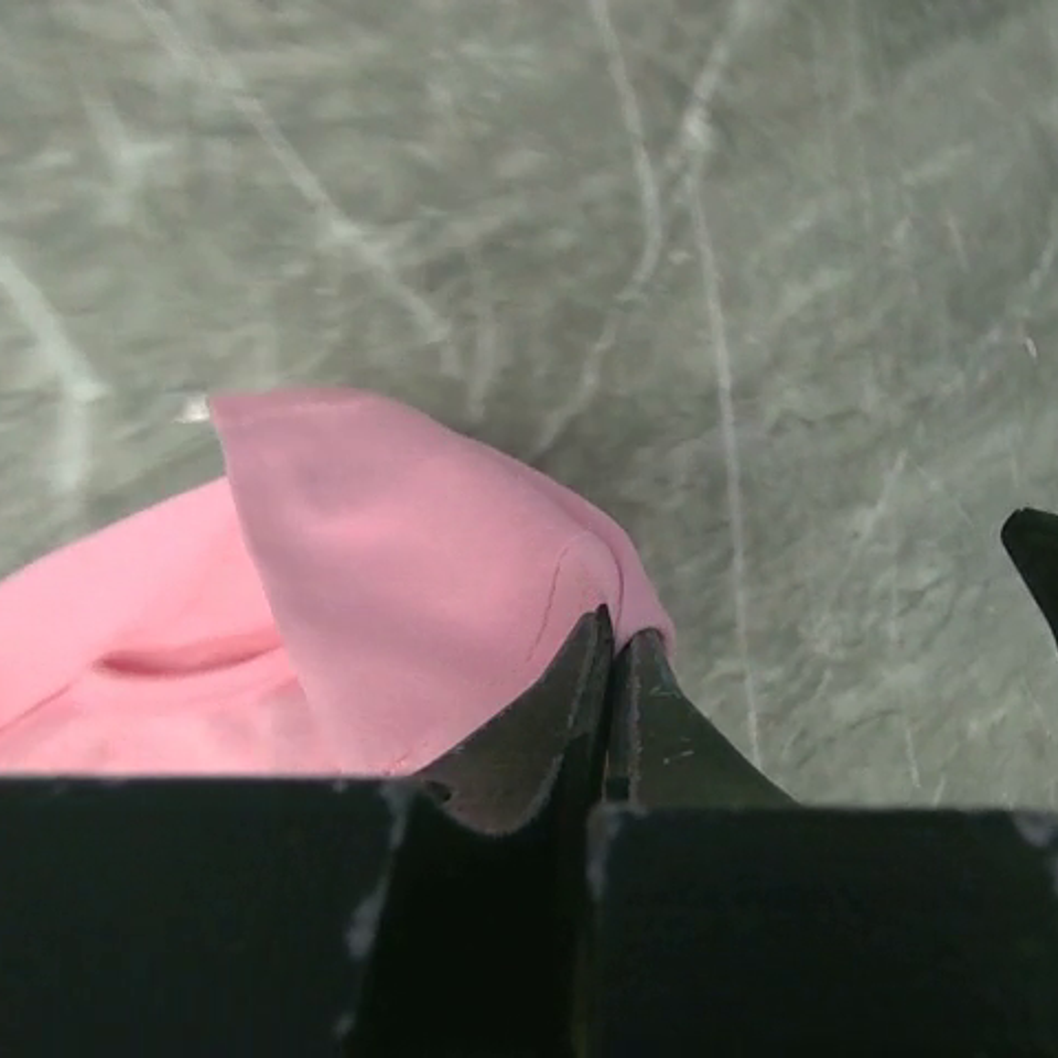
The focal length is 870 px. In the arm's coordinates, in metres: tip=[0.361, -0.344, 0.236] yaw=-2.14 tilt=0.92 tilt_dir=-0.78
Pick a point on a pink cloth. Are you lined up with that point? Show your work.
Pink cloth: at (201, 649)
Where the gripper would land if lowered vertically: (509, 581)
Offset right in the image ≈ -0.116 m
Offset up in the image ≈ -0.026 m
Image right, in the arm's axes = (cos(yaw), sin(yaw)) = (cos(-2.14), sin(-2.14)) = (-0.539, -0.842)
Image up, in the arm's axes = (-sin(yaw), cos(yaw)) = (0.842, -0.539)
Move = offset right × image right + offset up × image up = -0.116 × (-0.539, -0.842) + (-0.026) × (0.842, -0.539) = (0.041, 0.112) m
Target = tip + move = (0.361, -0.344) + (0.041, 0.112) = (0.402, -0.232) m
Length of the move = √(0.041² + 0.112²) = 0.119 m
Lined up (within 0.02 m)? 0.119 ≥ 0.02, so no
